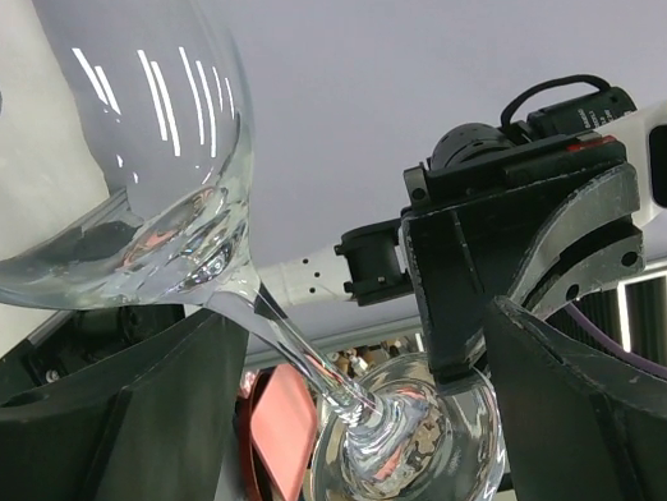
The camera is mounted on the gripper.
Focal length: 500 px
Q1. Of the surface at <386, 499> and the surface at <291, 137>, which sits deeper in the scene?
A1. surface at <291, 137>

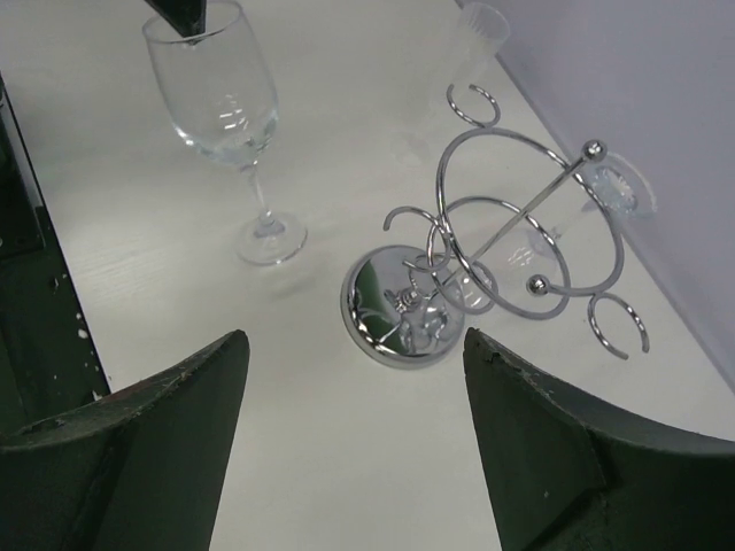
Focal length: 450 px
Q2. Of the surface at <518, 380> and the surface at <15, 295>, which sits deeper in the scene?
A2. surface at <15, 295>

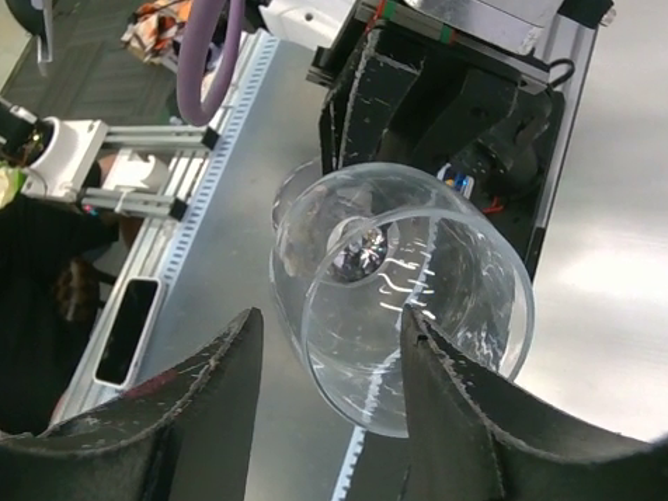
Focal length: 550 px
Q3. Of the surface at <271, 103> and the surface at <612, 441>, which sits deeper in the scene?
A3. surface at <271, 103>

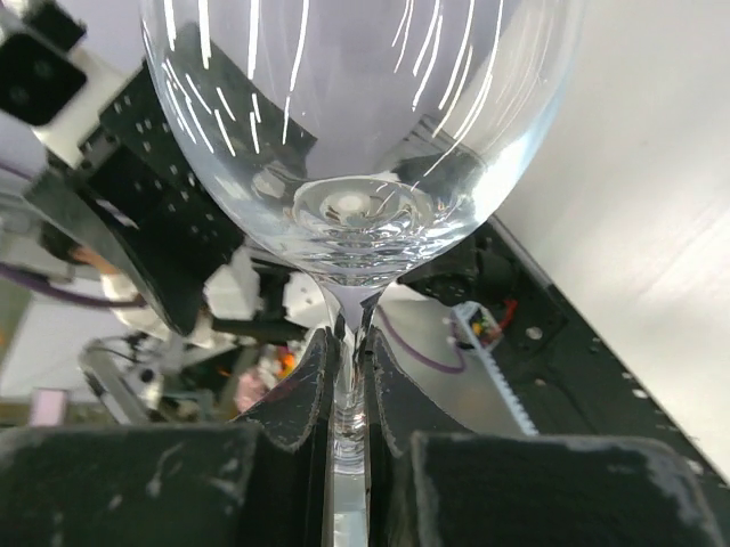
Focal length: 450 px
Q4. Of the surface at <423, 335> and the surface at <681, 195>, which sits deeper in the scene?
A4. surface at <423, 335>

